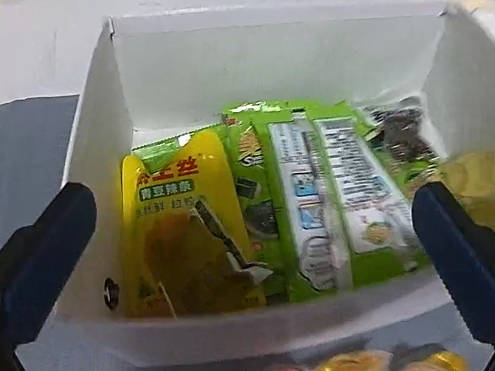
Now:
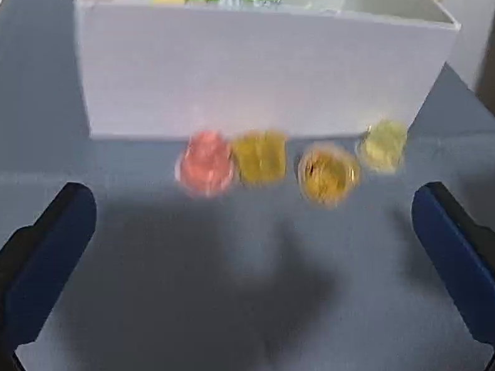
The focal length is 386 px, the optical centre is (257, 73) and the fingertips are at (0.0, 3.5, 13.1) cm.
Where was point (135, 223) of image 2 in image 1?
out of view
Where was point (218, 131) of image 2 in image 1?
[295, 366]
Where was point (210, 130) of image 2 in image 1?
[285, 367]
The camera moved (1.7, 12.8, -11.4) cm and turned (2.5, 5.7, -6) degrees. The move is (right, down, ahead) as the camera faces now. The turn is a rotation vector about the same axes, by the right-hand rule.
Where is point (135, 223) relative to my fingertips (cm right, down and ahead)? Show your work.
In image 1: out of view, so can't triangulate
Estimated depth ≈ 23.0 cm
Right of the camera ≈ -7.9 cm
Down from the camera ≈ 9.8 cm
Offset = (right, down, depth) - fingertips = (-7.9, 9.8, 23.0) - (0.0, 3.5, 13.1) = (-7.9, 6.3, 9.9) cm
Would closing now pinch that exact spot? no
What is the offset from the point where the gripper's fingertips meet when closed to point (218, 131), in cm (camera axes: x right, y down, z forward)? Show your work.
In image 1: (295, 366)
Lens distortion: too large to triangulate
Estimated depth ≈ 29.7 cm
Right of the camera = (x - centre x) * depth / focal length = (218 - 257) * 29.7 / 386 = -3.0 cm
Down from the camera = (y - centre y) * depth / focal length = (131 - 73) * 29.7 / 386 = 4.5 cm
Offset = (right, down, depth) - fingertips = (-3.0, 4.5, 29.7) - (0.0, 3.5, 13.1) = (-3.0, 1.0, 16.6) cm
Would closing now pinch that exact spot? no
